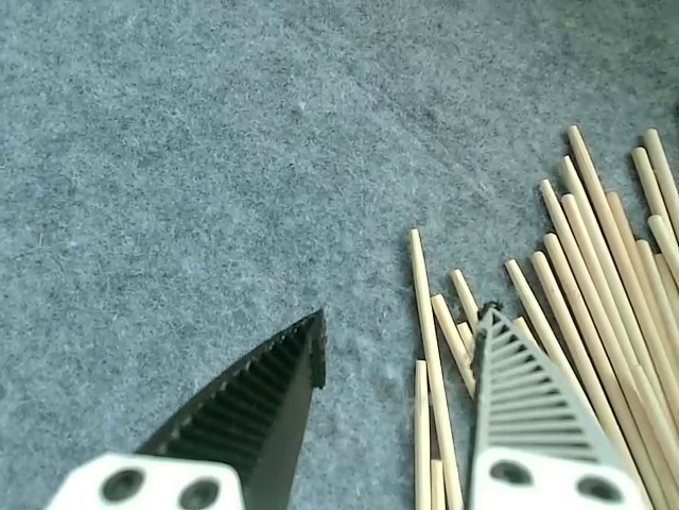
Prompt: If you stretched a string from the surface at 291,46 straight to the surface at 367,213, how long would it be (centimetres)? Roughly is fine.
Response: ~9 cm

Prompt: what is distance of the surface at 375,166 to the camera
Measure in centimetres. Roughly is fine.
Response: The camera is 21 cm from the surface at 375,166.

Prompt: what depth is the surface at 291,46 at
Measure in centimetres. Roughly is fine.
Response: Estimated at 22 cm.

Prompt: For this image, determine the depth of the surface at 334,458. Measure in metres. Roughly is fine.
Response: About 0.18 m from the camera.

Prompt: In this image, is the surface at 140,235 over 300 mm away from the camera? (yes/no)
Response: no

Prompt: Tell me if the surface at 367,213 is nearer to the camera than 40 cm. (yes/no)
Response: yes

